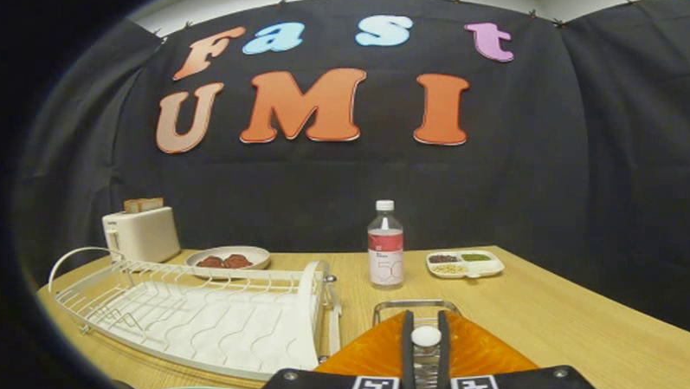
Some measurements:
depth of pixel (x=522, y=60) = 0.708 metres.
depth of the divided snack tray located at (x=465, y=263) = 0.542 metres.
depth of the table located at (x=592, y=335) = 0.202 metres.
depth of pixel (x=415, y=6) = 0.735 metres.
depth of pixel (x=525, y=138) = 0.718 metres.
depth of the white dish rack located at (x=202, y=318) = 0.340 metres.
